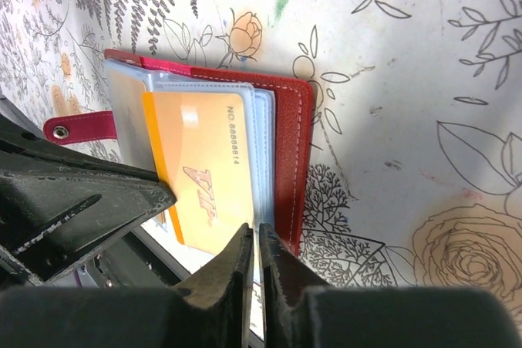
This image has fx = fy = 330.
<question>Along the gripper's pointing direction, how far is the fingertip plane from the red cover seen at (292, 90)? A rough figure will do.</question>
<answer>1 inch</answer>
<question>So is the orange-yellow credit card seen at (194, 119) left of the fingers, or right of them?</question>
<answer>Left</answer>
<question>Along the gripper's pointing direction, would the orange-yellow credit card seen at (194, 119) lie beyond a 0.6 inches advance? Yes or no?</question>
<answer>Yes</answer>
